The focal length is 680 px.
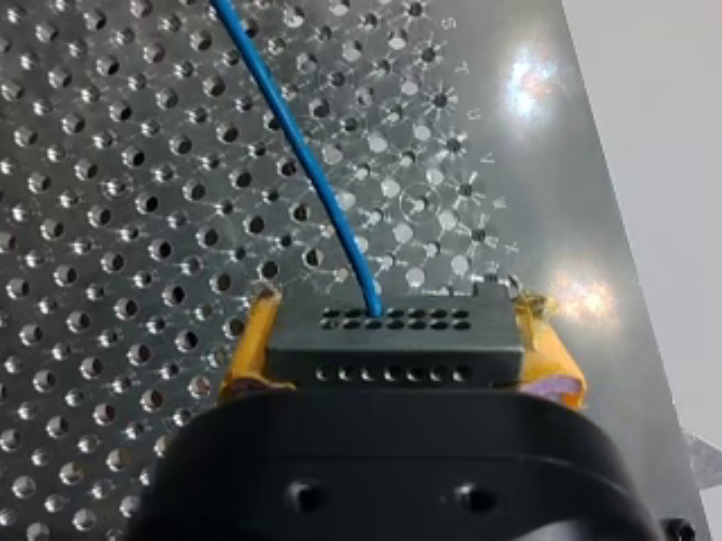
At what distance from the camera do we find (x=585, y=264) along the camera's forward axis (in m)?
0.298

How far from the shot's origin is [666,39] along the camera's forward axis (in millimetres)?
306

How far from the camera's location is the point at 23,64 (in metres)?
0.298

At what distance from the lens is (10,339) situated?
0.970ft

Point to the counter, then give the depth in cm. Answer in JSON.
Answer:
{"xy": [53, 246], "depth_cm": 29.7}

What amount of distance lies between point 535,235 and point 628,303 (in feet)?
0.168

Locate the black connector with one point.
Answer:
[389,332]

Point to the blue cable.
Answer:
(301,145)

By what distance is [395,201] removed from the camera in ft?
0.982

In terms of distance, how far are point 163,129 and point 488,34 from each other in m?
0.147

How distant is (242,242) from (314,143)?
0.053m

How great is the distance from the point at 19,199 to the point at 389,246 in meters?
0.157

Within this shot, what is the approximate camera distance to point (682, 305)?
0.310 m

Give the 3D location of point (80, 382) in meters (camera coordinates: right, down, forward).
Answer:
(-0.119, 0.048, 0.296)

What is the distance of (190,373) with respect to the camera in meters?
0.297

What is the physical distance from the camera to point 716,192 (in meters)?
0.307

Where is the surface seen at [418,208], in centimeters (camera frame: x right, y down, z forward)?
(2.5, -2.7, 29.9)
